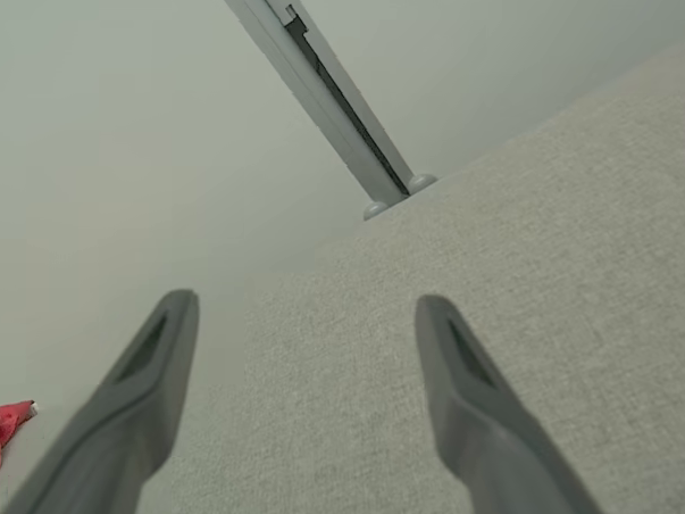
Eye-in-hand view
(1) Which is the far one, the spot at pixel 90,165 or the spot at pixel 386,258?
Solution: the spot at pixel 90,165
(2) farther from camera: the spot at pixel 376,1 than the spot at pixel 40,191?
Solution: no
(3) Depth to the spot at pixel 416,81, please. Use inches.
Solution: 26.2 inches
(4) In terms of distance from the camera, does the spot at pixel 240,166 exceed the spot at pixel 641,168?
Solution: yes
